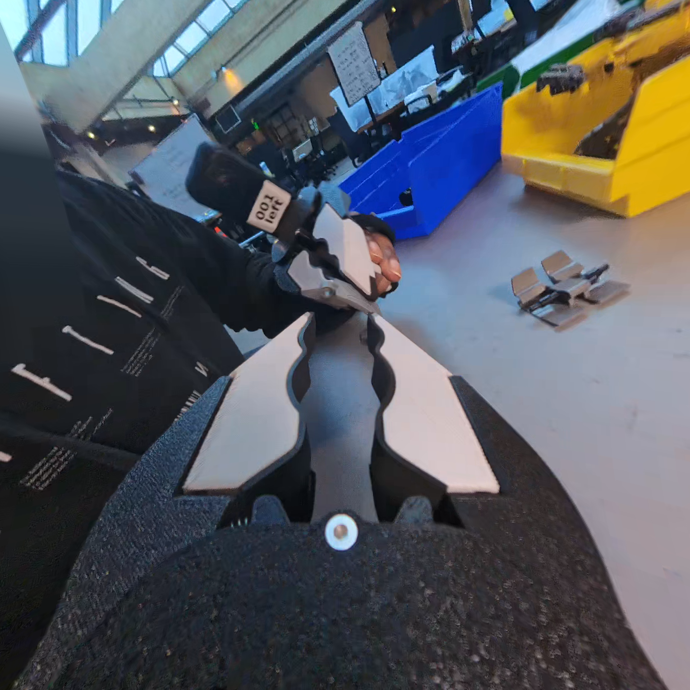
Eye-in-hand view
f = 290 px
Let me know the depth of pixel column 477, row 353. [feet] -> 0.8
Say the depth of pixel column 107, row 116. [feet] -> 15.3
Of pixel column 174, row 145 and pixel column 316, row 417, is the latter farther from the camera? -> Nope
